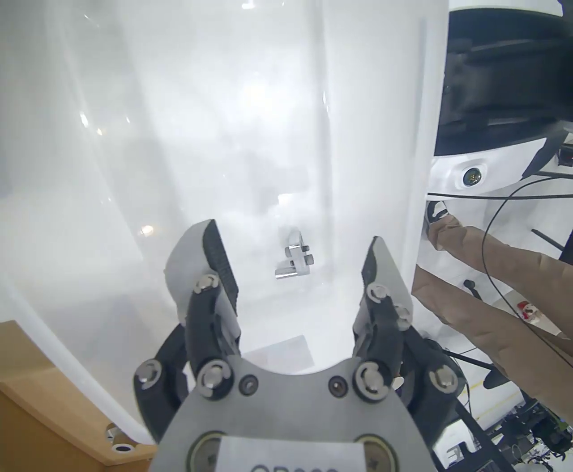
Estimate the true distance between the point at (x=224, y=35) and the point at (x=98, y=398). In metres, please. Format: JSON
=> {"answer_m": 0.235}
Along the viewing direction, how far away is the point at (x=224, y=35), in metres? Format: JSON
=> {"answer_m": 0.133}
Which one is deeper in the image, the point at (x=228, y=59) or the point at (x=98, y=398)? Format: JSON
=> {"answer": "point at (x=228, y=59)"}
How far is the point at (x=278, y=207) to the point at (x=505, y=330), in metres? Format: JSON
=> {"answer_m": 0.855}
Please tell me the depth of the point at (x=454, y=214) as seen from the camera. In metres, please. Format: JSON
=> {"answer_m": 1.064}
